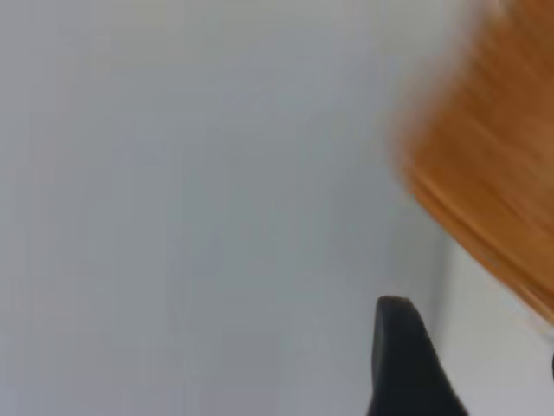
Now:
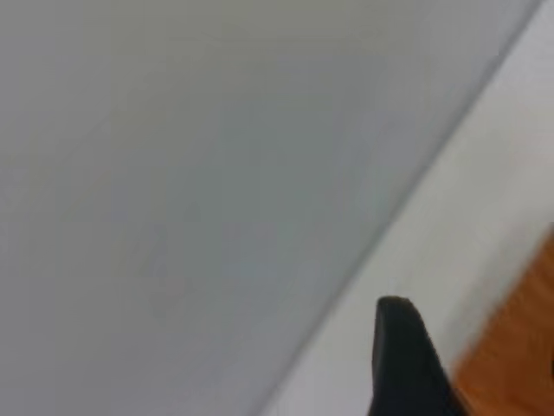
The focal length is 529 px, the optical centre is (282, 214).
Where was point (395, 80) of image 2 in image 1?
[378, 43]
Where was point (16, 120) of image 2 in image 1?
out of view
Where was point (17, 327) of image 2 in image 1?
out of view
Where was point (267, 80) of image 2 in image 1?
[191, 131]
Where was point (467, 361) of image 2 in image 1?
out of view
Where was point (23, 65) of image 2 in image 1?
out of view
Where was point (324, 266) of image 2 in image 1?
hidden
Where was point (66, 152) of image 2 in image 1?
out of view
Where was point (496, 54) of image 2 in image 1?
out of view
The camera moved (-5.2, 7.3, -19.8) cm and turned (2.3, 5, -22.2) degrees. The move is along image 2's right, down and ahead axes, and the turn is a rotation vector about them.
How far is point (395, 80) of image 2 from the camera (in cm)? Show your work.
In image 1: (378, 43)
Lens distortion: small
With the camera's turn undone = (378, 43) rotated by (-2.3, -5, 22.2) degrees = (383, 107)
Shift in y = 107 − 80 = 27 px
Pixels from centre = 107 − 214 = -107 px
Depth = (focal length × move down − pixels from centre × move ahead) ÷ shift = (529 × 7.3 − (-107) × (-19.8)) ÷ 27 = (3861.7 − 2118.6) ÷ 27 = 1743.1 ÷ 27 = 64.6 cm
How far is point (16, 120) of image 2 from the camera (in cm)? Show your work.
In image 1: out of view, so can't triangulate
Depth ≈ 44.4 cm
